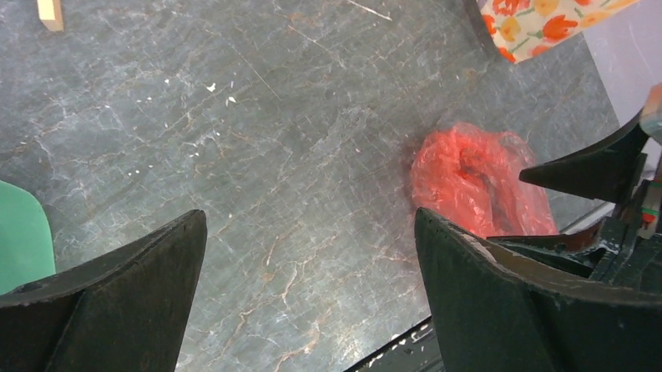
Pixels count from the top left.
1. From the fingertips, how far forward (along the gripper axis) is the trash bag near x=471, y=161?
Roughly 0.191 m
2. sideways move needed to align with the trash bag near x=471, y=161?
Right: 0.184 m
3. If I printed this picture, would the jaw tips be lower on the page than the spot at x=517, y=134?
Yes
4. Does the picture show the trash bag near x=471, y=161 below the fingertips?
No
